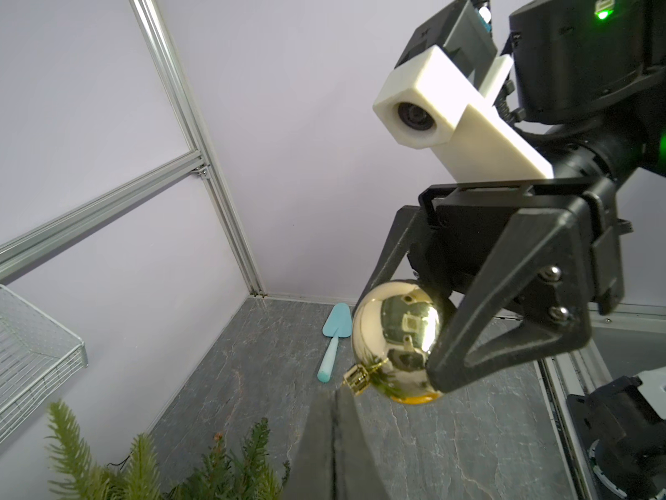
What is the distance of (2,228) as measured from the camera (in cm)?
37.0

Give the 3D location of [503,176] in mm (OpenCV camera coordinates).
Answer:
(79, -32, 132)

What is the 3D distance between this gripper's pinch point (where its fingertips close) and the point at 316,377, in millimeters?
531

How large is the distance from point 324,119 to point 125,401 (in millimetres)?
644

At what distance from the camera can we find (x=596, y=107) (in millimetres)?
135

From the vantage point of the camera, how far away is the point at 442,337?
0.361 feet

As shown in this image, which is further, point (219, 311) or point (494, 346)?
point (219, 311)

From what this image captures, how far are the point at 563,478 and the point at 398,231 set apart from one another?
1.564 ft

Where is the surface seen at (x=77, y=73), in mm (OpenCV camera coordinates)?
(-419, -270, 447)

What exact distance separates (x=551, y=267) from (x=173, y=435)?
67.1 cm

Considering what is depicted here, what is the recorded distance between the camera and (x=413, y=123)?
108 mm

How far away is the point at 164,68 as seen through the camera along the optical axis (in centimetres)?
58.1

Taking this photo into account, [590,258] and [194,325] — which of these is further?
[194,325]

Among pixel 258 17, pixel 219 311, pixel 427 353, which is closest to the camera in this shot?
pixel 427 353

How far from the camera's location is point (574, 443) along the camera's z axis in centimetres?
42.2

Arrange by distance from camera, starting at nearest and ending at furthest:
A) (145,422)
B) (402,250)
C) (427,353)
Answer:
(427,353), (402,250), (145,422)

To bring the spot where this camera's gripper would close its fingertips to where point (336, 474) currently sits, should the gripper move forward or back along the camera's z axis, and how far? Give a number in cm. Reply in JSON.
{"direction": "back", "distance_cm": 3.3}

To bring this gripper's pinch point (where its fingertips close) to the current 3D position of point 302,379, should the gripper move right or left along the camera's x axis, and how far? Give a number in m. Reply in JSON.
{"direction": "left", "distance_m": 0.062}

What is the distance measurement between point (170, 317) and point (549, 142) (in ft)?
2.295

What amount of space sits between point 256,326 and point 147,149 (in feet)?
1.493

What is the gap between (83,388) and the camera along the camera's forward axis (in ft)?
1.540

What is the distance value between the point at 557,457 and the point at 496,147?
1.668 feet

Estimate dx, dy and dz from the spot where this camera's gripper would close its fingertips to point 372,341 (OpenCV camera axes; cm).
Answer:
(1.9, -1.3, 2.7)

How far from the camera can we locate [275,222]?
29.00 inches

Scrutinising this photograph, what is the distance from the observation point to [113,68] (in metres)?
0.498

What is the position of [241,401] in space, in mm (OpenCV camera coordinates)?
(-187, 289, 572)
